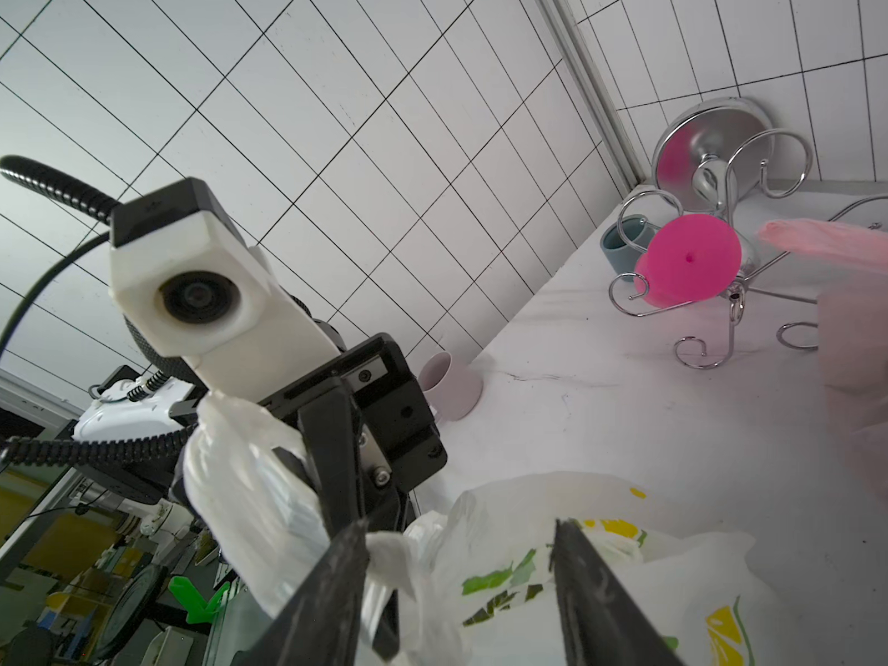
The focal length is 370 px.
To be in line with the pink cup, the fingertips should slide 218 millimeters right.
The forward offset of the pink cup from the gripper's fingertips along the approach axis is 284 millimeters.
